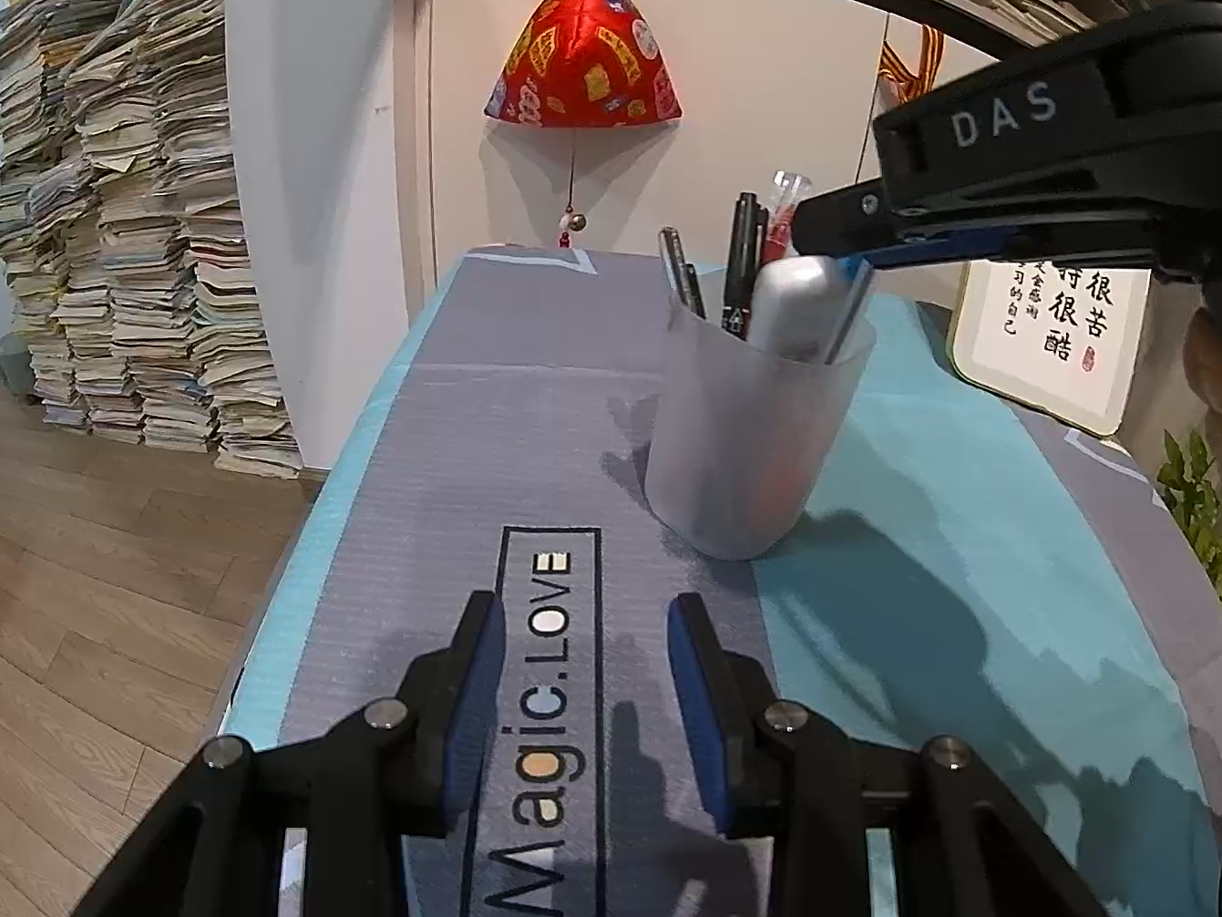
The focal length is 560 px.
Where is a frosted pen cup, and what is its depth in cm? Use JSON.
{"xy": [744, 429], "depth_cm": 18.1}
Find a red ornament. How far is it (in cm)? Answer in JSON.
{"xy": [588, 63], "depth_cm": 38.5}
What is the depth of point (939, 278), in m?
0.634
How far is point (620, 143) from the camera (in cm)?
56.9
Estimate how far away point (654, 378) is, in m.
0.315
